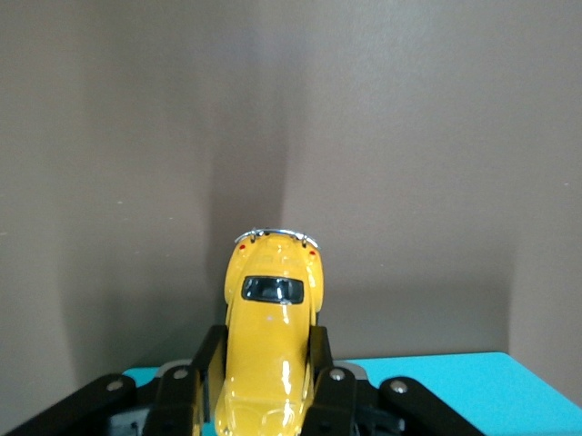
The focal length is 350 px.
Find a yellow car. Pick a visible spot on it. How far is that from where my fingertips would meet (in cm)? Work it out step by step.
Where the fingertips would meet: pixel (270, 347), depth ≈ 16.4 cm
Yellow car: pixel (274, 283), depth ≈ 15.2 cm
Forward = object depth − fingertip depth = 15.2 − 16.4 = -1.2 cm
Right of the fingertips ≈ 0.3 cm
Down from the fingertips ≈ -3.2 cm
Straight-line distance = √(forward² + right² + down²) = √((-1.2)² + 0.3² + (-3.2)²) = 3.4 cm
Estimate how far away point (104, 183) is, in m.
0.239
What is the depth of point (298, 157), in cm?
23.8
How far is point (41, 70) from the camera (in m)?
0.224
